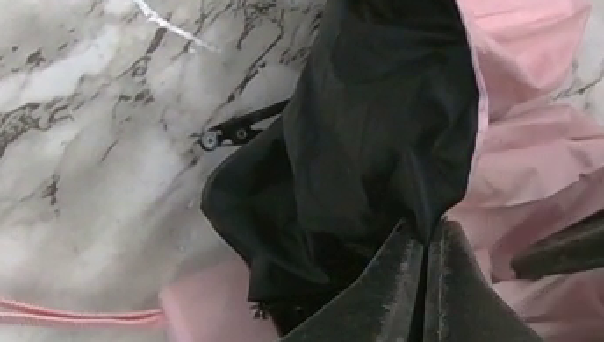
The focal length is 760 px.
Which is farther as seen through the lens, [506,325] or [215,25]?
[215,25]

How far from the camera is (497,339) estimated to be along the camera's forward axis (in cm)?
8.5

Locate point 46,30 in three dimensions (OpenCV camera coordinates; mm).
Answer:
(-68, -39, 225)

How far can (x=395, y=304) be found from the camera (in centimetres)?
9.9

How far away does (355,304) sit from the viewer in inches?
3.97

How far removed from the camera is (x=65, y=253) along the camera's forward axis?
22.4 centimetres

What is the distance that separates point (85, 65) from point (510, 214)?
0.12 m

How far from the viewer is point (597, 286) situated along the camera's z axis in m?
0.19

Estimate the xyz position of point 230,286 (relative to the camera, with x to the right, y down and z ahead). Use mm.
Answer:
(-19, 33, 228)

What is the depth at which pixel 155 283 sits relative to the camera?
0.756ft

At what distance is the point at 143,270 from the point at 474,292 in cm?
14.4

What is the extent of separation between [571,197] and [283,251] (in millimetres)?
75

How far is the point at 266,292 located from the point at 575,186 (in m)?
0.08

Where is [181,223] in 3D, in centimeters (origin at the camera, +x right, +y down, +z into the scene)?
(-3.3, 1.5, 23.3)

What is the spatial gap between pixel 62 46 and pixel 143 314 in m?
0.08

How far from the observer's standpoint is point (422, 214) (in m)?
0.14

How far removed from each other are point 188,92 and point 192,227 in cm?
4.0

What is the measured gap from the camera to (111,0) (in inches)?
9.06

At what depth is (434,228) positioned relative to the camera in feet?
0.44
